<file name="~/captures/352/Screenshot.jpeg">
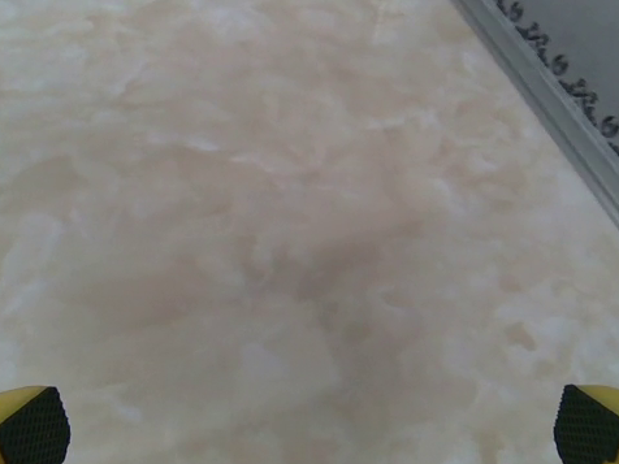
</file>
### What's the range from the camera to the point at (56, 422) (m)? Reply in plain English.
Seen from the camera, the point at (56, 422) lies at a depth of 0.092 meters.

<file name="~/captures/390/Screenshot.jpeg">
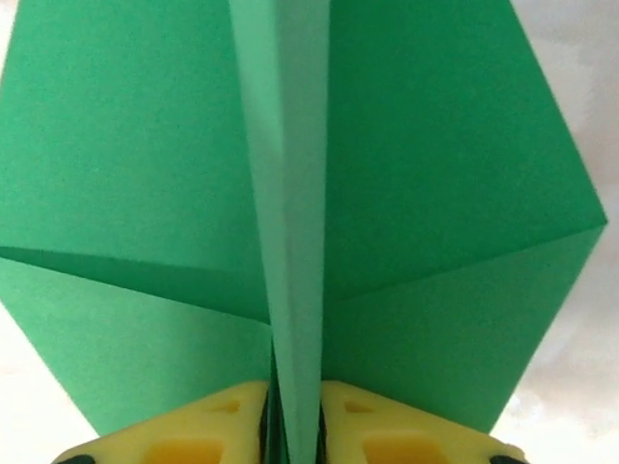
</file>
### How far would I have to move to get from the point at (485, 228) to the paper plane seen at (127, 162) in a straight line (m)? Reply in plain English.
The estimated distance from the paper plane seen at (127, 162) to the point at (485, 228) is 0.060 meters.

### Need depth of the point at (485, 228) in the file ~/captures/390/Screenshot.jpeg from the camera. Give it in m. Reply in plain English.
The point at (485, 228) in the file ~/captures/390/Screenshot.jpeg is at a depth of 0.081 meters.

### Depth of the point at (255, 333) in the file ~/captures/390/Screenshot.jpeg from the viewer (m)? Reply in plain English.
The z-distance from the camera to the point at (255, 333) in the file ~/captures/390/Screenshot.jpeg is 0.085 meters.

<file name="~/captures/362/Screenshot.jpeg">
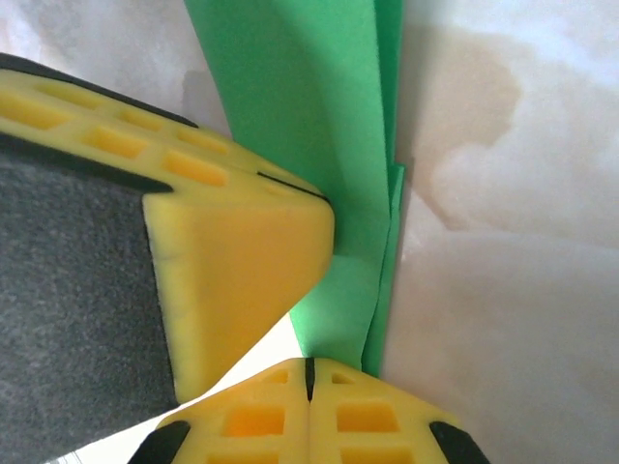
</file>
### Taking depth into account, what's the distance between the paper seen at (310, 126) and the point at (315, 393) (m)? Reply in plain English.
The point at (315, 393) lies at a distance from the paper seen at (310, 126) of about 0.052 meters.

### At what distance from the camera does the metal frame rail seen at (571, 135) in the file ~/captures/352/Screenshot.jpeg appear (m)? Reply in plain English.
The depth of the metal frame rail seen at (571, 135) in the file ~/captures/352/Screenshot.jpeg is 0.282 meters.

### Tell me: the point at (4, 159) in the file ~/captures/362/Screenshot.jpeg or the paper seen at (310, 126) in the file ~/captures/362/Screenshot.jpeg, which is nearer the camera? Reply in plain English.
For the point at (4, 159) in the file ~/captures/362/Screenshot.jpeg versus the paper seen at (310, 126) in the file ~/captures/362/Screenshot.jpeg, closer to the camera is the point at (4, 159) in the file ~/captures/362/Screenshot.jpeg.

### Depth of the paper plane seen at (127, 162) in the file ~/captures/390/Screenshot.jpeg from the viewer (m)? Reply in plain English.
The z-distance from the camera to the paper plane seen at (127, 162) in the file ~/captures/390/Screenshot.jpeg is 0.079 meters.

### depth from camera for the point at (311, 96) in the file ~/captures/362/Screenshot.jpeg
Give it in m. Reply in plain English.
The point at (311, 96) in the file ~/captures/362/Screenshot.jpeg appears at a camera distance of 0.072 meters.

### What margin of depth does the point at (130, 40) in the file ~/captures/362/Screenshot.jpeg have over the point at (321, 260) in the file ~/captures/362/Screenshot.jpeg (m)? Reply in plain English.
Along the viewing axis, the point at (130, 40) in the file ~/captures/362/Screenshot.jpeg lies beyond the point at (321, 260) in the file ~/captures/362/Screenshot.jpeg by 0.032 meters.

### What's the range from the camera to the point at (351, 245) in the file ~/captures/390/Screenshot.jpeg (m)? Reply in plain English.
The point at (351, 245) in the file ~/captures/390/Screenshot.jpeg has a depth from the camera of 0.081 meters.

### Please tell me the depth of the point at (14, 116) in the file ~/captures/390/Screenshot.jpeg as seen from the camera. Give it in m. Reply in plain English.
Looking through the camera, the point at (14, 116) in the file ~/captures/390/Screenshot.jpeg is about 0.078 meters away.

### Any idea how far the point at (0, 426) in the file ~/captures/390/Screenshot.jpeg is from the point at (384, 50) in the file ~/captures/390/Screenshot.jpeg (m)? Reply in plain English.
The distance of the point at (0, 426) in the file ~/captures/390/Screenshot.jpeg from the point at (384, 50) in the file ~/captures/390/Screenshot.jpeg is about 0.117 meters.

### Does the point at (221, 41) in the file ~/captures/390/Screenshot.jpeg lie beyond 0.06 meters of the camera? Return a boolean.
true

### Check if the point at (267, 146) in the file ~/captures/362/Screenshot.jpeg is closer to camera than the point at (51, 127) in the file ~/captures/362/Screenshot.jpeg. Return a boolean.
false

